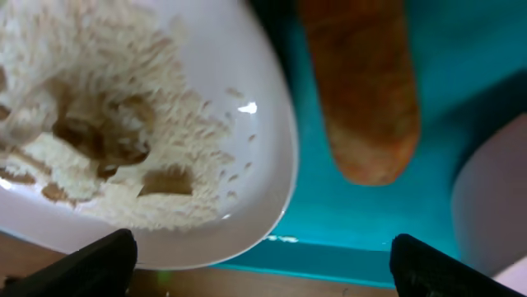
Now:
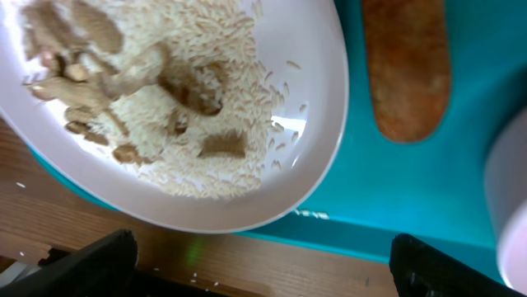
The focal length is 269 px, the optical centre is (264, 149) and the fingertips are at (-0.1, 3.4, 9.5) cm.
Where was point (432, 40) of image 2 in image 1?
[393, 76]
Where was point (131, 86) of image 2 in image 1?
[28, 133]
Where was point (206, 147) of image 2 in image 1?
[146, 185]
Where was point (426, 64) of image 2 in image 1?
[388, 106]
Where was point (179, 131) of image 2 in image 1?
[106, 174]
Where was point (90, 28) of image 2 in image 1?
out of view
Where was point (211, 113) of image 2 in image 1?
[136, 158]
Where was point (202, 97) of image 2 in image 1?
[121, 142]
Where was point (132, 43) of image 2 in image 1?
[18, 79]
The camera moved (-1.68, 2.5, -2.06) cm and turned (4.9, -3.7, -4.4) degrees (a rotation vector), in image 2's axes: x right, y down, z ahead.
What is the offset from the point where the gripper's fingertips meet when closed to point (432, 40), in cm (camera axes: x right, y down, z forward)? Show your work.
Same point in image 1: (393, 76)
Lens distortion: small
With the camera's turn undone = (393, 76) rotated by (-4.9, 3.7, 4.4) degrees = (417, 109)
Disparity in y = 109 - 40 = 69 px
Pixels from centre = 109 - 149 = -40 px
Depth = (focal length * move down - pixels from centre * move ahead) / disparity = (269 * 2.5 - (-40) * (-2.06)) / 69 = (672.5 - 82.4) / 69 = 590.1 / 69 = 8.6 cm
Right of the camera = (x - centre x) * depth / focal length = (432 - 264) * 8.6 / 269 = 5.4 cm
Down from the camera = (y - centre y) * depth / focal length = (40 - 149) * 8.6 / 269 = -3.5 cm
Offset = (right, down, depth) - fingertips = (5.4, -3.5, 8.6) - (-0.1, 3.4, 9.5) = (5.5, -6.9, -0.9) cm
Would closing now pinch that exact spot? no
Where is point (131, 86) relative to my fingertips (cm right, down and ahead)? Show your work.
Same point in image 1: (28, 133)
Lens distortion: small
With the camera's turn undone = (28, 133) rotated by (-4.9, 3.7, 4.4) degrees = (59, 140)
Disparity in x = 59 - 131 = -72 px
Pixels from centre = 59 - 264 = -205 px
Depth = (focal length * move right - pixels from centre * move ahead) / disparity = (269 * (-1.68) - (-205) * (-2.06)) / (-72) = (-451.92 - 422.3) / (-72) = -874.22 / (-72) = 12.1 cm
Right of the camera = (x - centre x) * depth / focal length = (131 - 264) * 12.1 / 269 = -6.0 cm
Down from the camera = (y - centre y) * depth / focal length = (86 - 149) * 12.1 / 269 = -2.8 cm
Offset = (right, down, depth) - fingertips = (-6.0, -2.8, 12.1) - (-0.1, 3.4, 9.5) = (-5.9, -6.2, 2.6) cm
Would closing now pinch that exact spot? no
